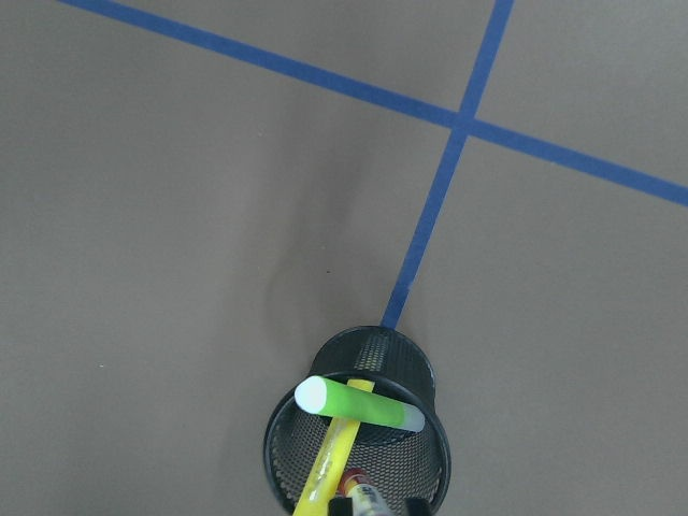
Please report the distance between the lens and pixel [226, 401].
Maybe 38.3 cm.

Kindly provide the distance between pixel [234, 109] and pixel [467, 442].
It's about 30.1 cm.

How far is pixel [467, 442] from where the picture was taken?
Approximately 37.6 cm.

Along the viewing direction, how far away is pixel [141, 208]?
Pixel [141, 208] sits about 37.2 cm away.

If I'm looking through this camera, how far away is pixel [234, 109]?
Pixel [234, 109] sits about 36.0 cm away.

